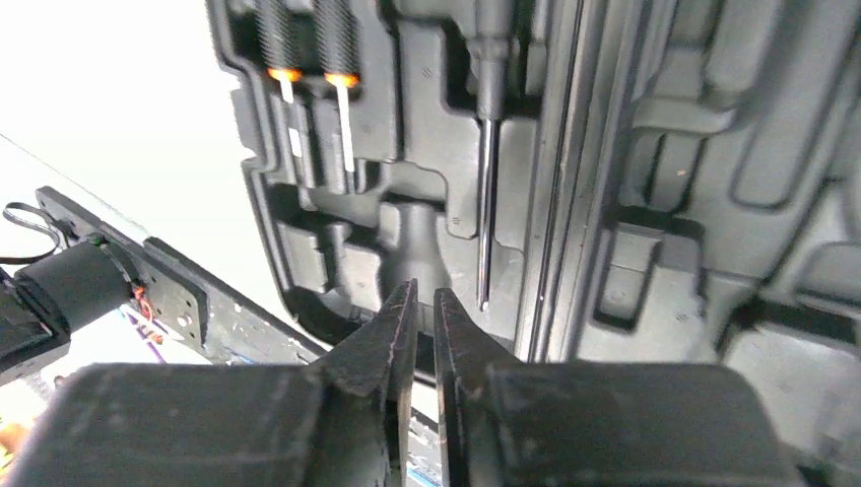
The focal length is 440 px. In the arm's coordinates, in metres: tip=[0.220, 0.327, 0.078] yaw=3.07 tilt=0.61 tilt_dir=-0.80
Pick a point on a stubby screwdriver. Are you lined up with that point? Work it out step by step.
Stubby screwdriver: pixel (336, 22)
Going straight down, the gripper lands at: (471, 244)
Error right in the image ~ -0.056 m
Error up in the image ~ 0.082 m
Image right, in the arm's axes = (cos(yaw), sin(yaw)) = (cos(3.07), sin(3.07)) = (-0.997, 0.072)
Image up, in the arm's axes = (-sin(yaw), cos(yaw)) = (-0.072, -0.997)
Move = error right * image right + error up * image up = -0.056 * (-0.997, 0.072) + 0.082 * (-0.072, -0.997) = (0.050, -0.086) m
New position = tip + move = (0.220, 0.327) + (0.050, -0.086) = (0.270, 0.241) m
Distance to move = sqrt(0.050**2 + (-0.086)**2) = 0.099 m
Lined up (within 0.02 m)? 0.099 >= 0.02, so no
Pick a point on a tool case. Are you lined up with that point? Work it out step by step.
Tool case: pixel (676, 254)
Going straight down, the gripper lands at: (471, 244)
Error right in the image ~ 0.073 m
Error up in the image ~ 0.015 m, ignoring height (the point only appears below the landing spot because of the viewpoint)
Image right, in the arm's axes = (cos(yaw), sin(yaw)) = (cos(3.07), sin(3.07)) = (-0.997, 0.072)
Image up, in the arm's axes = (-sin(yaw), cos(yaw)) = (-0.072, -0.997)
Move = error right * image right + error up * image up = 0.073 * (-0.997, 0.072) + 0.015 * (-0.072, -0.997) = (-0.074, -0.010) m
New position = tip + move = (0.220, 0.327) + (-0.074, -0.010) = (0.146, 0.317) m
Distance to move = sqrt((-0.074)**2 + (-0.010)**2) = 0.075 m
Lined up (within 0.02 m)? 0.075 >= 0.02, so no
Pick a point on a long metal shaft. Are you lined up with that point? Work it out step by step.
Long metal shaft: pixel (488, 151)
Going straight down, the gripper lands at: (471, 244)
Error right in the image ~ 0.006 m
Error up in the image ~ 0.042 m
Image right, in the arm's axes = (cos(yaw), sin(yaw)) = (cos(3.07), sin(3.07)) = (-0.997, 0.072)
Image up, in the arm's axes = (-sin(yaw), cos(yaw)) = (-0.072, -0.997)
Move = error right * image right + error up * image up = 0.006 * (-0.997, 0.072) + 0.042 * (-0.072, -0.997) = (-0.009, -0.041) m
New position = tip + move = (0.220, 0.327) + (-0.009, -0.041) = (0.211, 0.286) m
Distance to move = sqrt((-0.009)**2 + (-0.041)**2) = 0.042 m
Lined up (within 0.02 m)? 0.042 >= 0.02, so no
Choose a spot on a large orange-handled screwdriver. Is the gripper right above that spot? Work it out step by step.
Large orange-handled screwdriver: pixel (276, 22)
Going straight down, the gripper lands at: (471, 244)
Error right in the image ~ -0.088 m
Error up in the image ~ 0.082 m
Image right, in the arm's axes = (cos(yaw), sin(yaw)) = (cos(3.07), sin(3.07)) = (-0.997, 0.072)
Image up, in the arm's axes = (-sin(yaw), cos(yaw)) = (-0.072, -0.997)
Move = error right * image right + error up * image up = -0.088 * (-0.997, 0.072) + 0.082 * (-0.072, -0.997) = (0.082, -0.088) m
New position = tip + move = (0.220, 0.327) + (0.082, -0.088) = (0.302, 0.239) m
Distance to move = sqrt(0.082**2 + (-0.088)**2) = 0.120 m
Lined up (within 0.02 m)? 0.120 >= 0.02, so no
